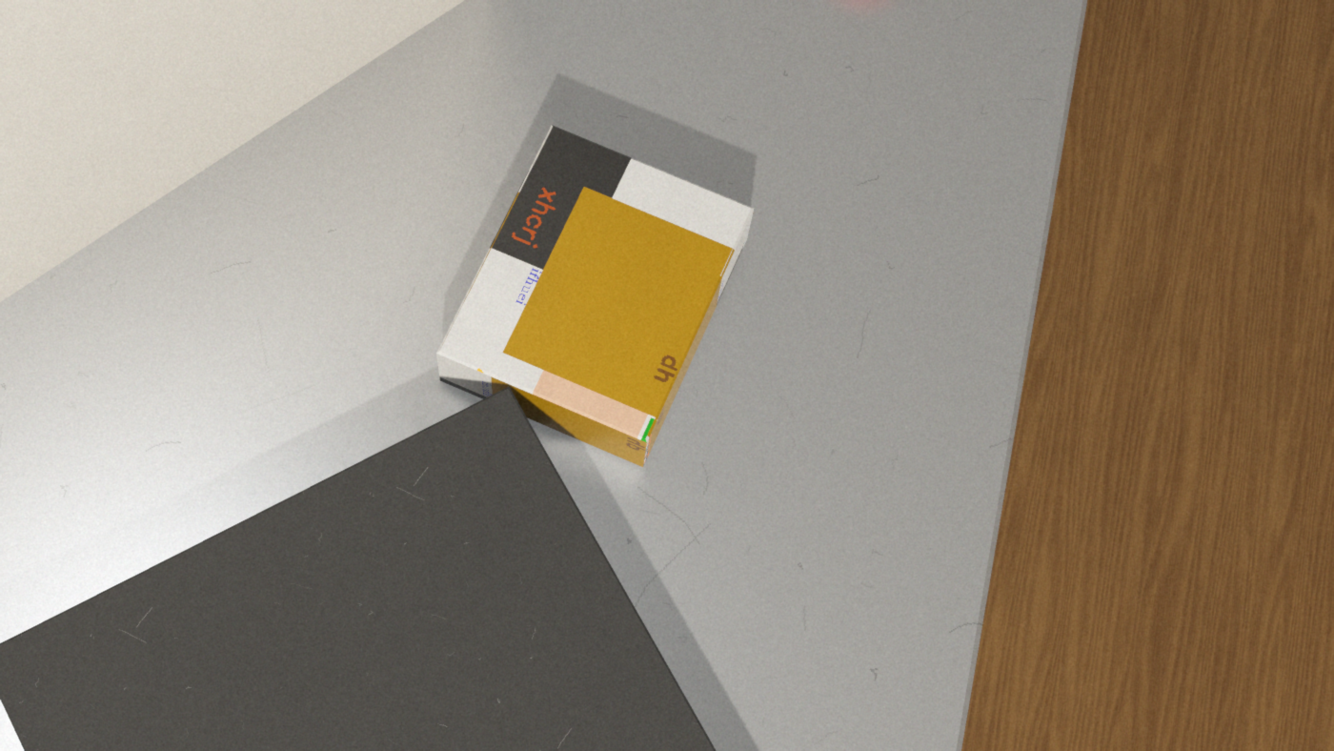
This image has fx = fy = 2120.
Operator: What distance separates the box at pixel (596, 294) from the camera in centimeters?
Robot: 69.9
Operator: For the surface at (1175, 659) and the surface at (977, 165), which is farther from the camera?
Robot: surface at (1175, 659)
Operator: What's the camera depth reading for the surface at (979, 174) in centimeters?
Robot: 75.3
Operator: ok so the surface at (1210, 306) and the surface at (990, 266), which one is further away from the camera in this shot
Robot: surface at (1210, 306)
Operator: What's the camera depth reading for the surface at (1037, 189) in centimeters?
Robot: 75.2
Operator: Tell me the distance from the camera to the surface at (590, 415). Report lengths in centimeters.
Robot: 68.4
